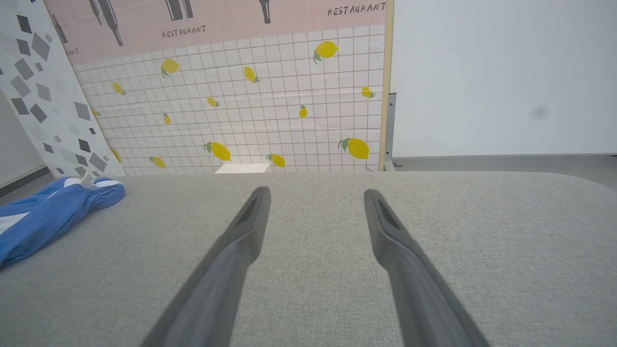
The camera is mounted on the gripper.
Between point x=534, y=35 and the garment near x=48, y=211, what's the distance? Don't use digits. one hundred thirty-eight centimetres
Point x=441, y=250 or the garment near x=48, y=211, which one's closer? point x=441, y=250
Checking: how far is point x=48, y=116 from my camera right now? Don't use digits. one hundred ten centimetres
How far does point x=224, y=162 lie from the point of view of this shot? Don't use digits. one hundred six centimetres
